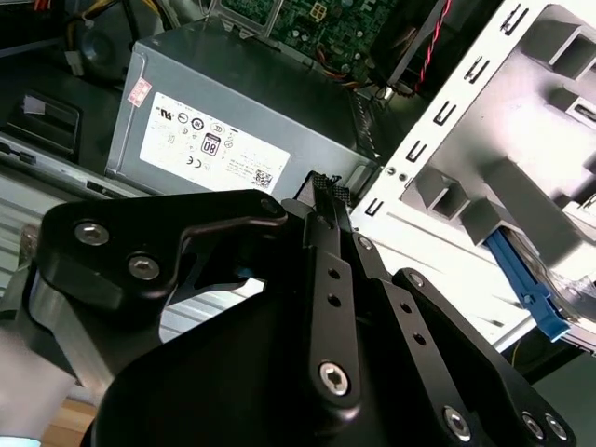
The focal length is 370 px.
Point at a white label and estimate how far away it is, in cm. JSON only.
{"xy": [187, 143], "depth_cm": 20.4}
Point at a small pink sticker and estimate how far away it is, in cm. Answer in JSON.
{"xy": [142, 88], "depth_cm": 18.8}
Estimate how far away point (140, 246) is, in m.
0.076
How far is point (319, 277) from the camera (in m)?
0.089
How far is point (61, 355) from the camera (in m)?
0.080
